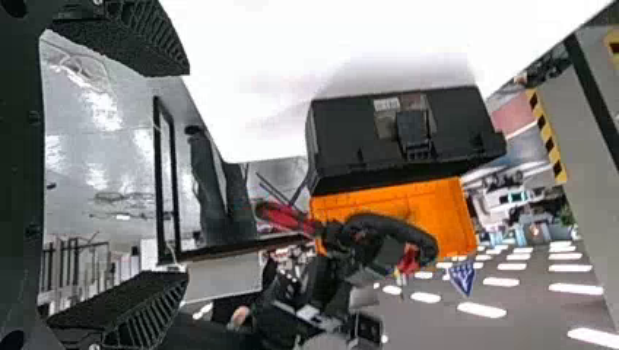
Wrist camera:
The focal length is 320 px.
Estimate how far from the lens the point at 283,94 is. 536 mm
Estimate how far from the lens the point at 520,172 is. 6979 mm
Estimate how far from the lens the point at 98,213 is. 4234 mm
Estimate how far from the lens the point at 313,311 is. 397 mm
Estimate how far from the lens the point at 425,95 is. 591 mm
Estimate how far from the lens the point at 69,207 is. 3752 mm
